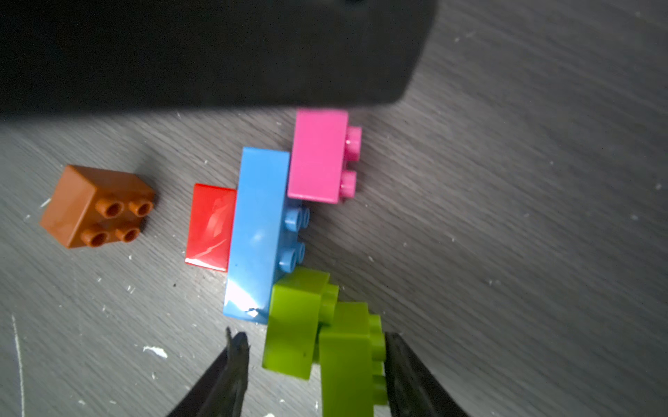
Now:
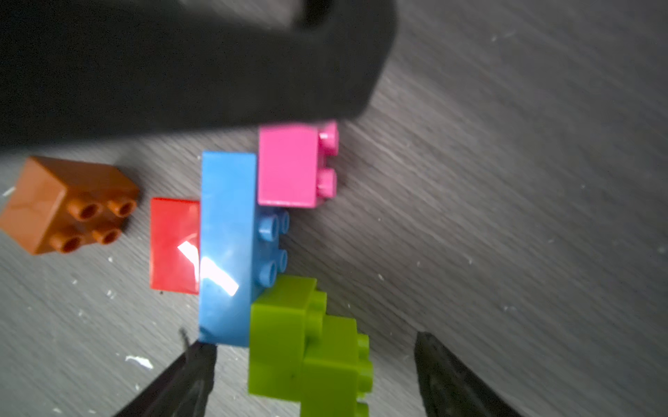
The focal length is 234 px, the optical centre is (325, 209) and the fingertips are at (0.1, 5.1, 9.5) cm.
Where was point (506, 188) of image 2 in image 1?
[480, 169]
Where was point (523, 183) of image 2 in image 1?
[495, 163]
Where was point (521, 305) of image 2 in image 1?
[505, 278]
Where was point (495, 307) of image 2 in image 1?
[480, 281]
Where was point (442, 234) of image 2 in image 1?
[425, 215]
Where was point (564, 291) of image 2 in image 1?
[545, 262]
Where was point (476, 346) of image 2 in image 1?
[466, 321]
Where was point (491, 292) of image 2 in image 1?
[475, 267]
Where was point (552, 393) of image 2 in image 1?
[544, 364]
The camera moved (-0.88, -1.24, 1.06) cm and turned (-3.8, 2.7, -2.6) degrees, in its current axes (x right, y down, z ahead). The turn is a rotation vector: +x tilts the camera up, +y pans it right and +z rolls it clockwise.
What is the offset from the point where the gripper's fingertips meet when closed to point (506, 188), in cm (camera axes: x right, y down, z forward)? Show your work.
Match in image 1: (480, 169)
Lens distortion: small
Corrected for the turn = (480, 169) rotated by (3.8, -2.7, 2.6) degrees = (468, 161)
Shift in x = 468 - 506 = -38 px
Pixels from centre = 468 - 325 = 143 px
Depth = (focal length * move right - pixels from centre * move ahead) / shift = (234 * (-0.88) - 143 * 1.06) / (-38) = (-205.92 - 151.58) / (-38) = -357.5 / (-38) = 9.4 cm
Right of the camera = (x - centre x) * depth / focal length = (506 - 325) * 9.4 / 234 = 7.3 cm
Down from the camera = (y - centre y) * depth / focal length = (188 - 209) * 9.4 / 234 = -0.8 cm
Offset = (right, down, depth) - fingertips = (7.3, -0.8, 9.4) - (0.1, 5.1, 9.5) = (7.2, -5.9, -0.1) cm
Between the fingers? no
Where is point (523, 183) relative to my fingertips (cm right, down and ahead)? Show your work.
Match in image 1: (495, 163)
Lens distortion: small
Corrected for the turn = (495, 163) rotated by (3.8, -2.7, 2.6) degrees = (483, 156)
Shift in x = 483 - 523 = -40 px
Pixels from centre = 483 - 325 = 158 px
Depth = (focal length * move right - pixels from centre * move ahead) / shift = (234 * (-0.88) - 158 * 1.06) / (-40) = (-205.92 - 167.48) / (-40) = -373.4 / (-40) = 9.3 cm
Right of the camera = (x - centre x) * depth / focal length = (523 - 325) * 9.3 / 234 = 7.9 cm
Down from the camera = (y - centre y) * depth / focal length = (183 - 209) * 9.3 / 234 = -1.0 cm
Offset = (right, down, depth) - fingertips = (7.9, -1.0, 9.3) - (0.1, 5.1, 9.5) = (7.8, -6.1, -0.2) cm
Between the fingers? no
